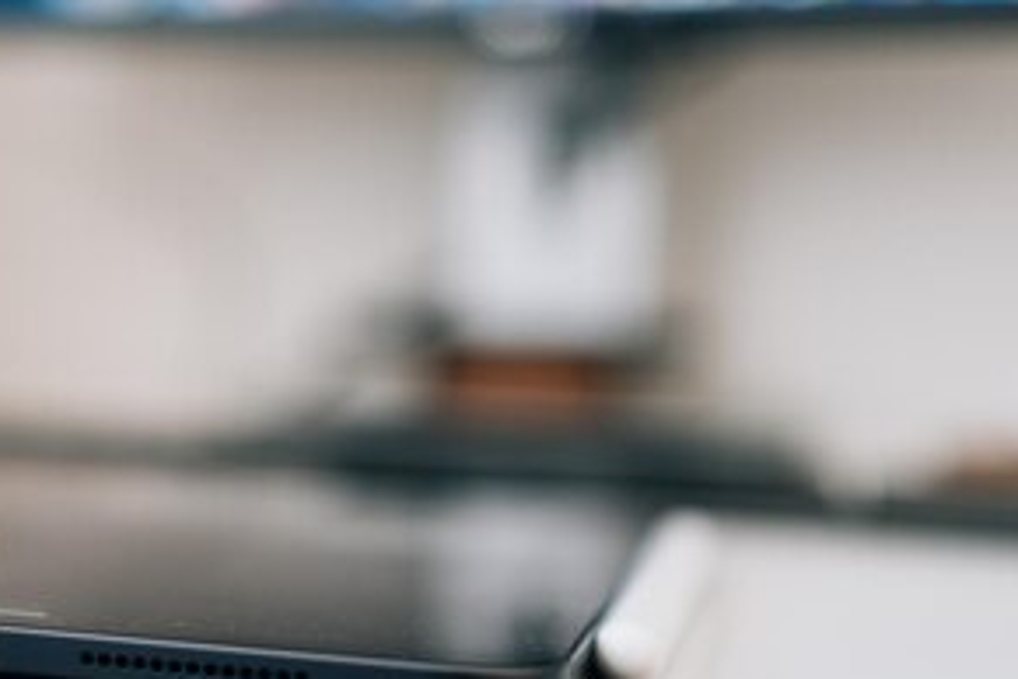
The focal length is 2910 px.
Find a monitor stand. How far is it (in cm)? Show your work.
Position in the image: (547, 309)
Endpoints: (540, 57), (554, 477)
Size in pixels = √((554 − 540)² + (477 − 57)²) = 420 px
True size ≈ 11.9 cm
Depth = focal length × true size / size in pixels = 2910 × 11.9 / 420 = 82.5 cm
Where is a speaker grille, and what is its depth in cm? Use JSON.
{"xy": [197, 670], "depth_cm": 36.6}
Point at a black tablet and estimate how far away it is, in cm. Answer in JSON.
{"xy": [47, 596], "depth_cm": 40.6}
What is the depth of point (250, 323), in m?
0.954
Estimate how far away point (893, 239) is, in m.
0.874
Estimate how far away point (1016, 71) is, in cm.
86.3
